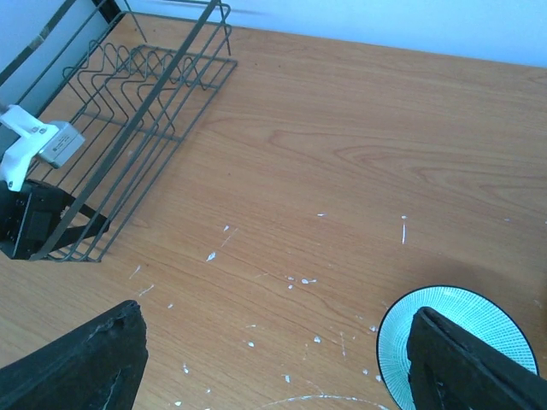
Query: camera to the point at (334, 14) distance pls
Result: about 19.6 inches
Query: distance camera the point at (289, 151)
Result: about 17.2 inches
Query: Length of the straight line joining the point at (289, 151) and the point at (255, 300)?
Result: about 7.6 inches
